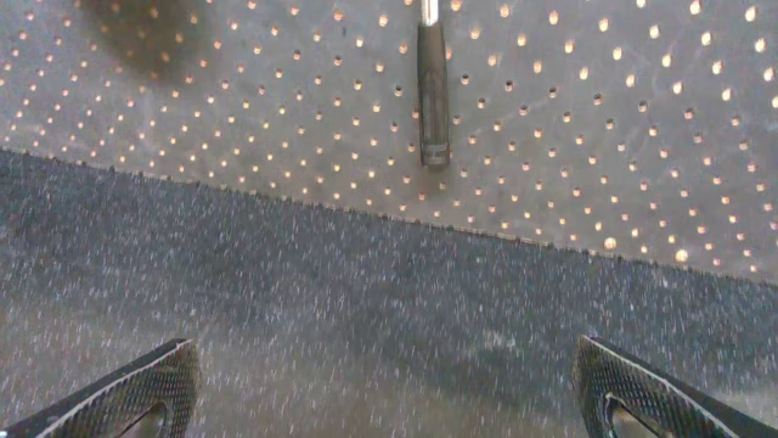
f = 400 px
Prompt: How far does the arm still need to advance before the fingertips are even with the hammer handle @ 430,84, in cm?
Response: 16.9 cm more.

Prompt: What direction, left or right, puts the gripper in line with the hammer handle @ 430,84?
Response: Looks like right.

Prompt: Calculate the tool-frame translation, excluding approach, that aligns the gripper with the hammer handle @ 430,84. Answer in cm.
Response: It's 2.2 cm to the right and 3.5 cm up.

